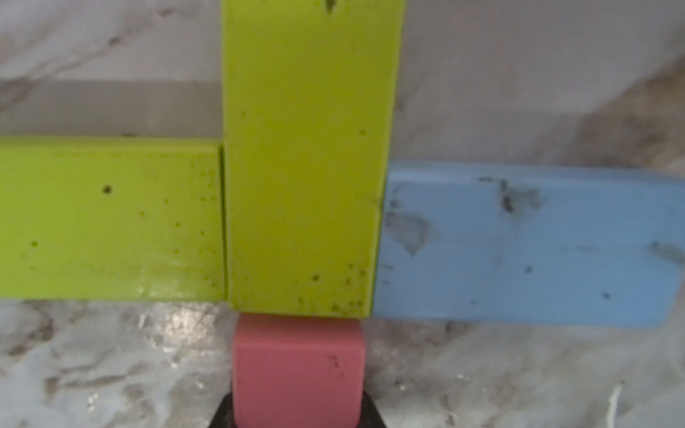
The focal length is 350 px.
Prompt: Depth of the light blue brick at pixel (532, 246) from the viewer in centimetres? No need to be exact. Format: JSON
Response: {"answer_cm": 7}

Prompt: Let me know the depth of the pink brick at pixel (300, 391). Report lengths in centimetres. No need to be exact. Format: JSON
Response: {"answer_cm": 7}

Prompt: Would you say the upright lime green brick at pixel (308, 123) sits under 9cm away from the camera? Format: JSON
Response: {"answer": true}

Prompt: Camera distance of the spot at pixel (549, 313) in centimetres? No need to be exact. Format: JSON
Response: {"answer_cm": 8}

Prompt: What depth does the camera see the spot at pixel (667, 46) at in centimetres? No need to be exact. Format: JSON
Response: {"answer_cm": 8}

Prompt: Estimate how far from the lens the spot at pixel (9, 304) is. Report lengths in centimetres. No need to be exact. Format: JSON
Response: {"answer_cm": 8}

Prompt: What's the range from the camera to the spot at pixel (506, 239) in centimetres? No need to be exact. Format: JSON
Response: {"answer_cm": 7}

